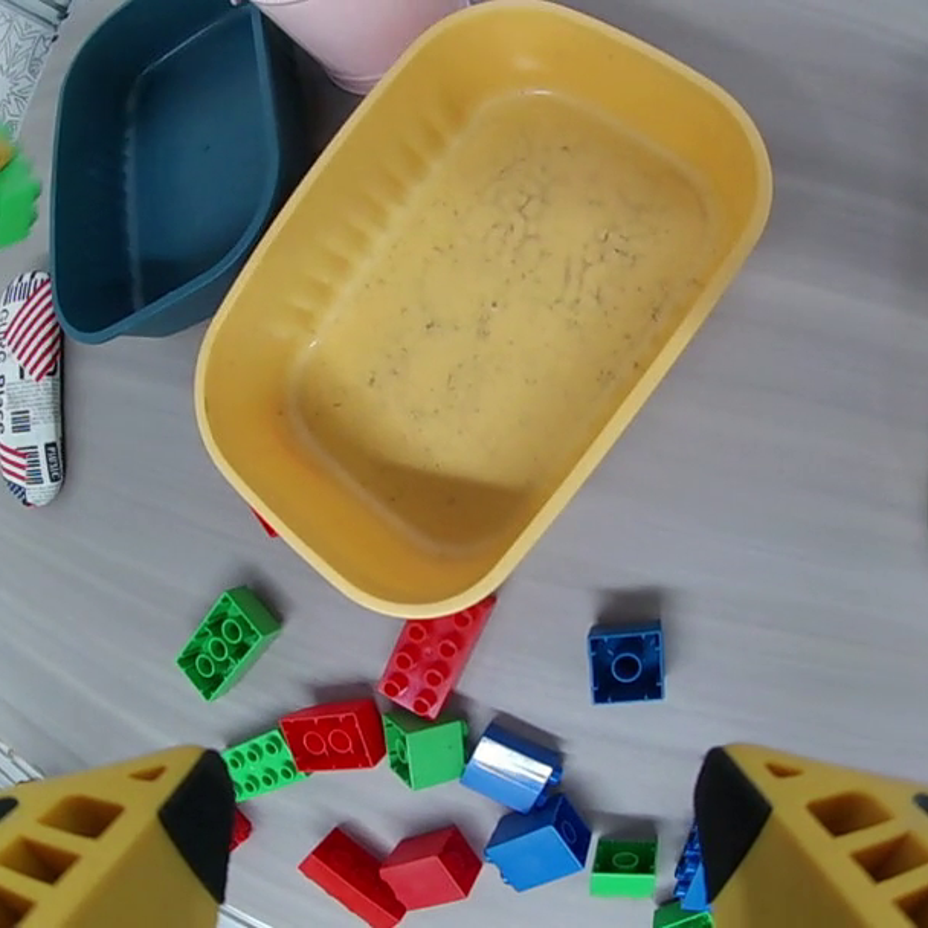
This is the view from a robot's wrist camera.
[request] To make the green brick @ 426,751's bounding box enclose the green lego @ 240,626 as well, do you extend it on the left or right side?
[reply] left
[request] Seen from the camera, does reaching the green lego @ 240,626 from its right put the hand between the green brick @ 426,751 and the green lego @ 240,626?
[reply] yes
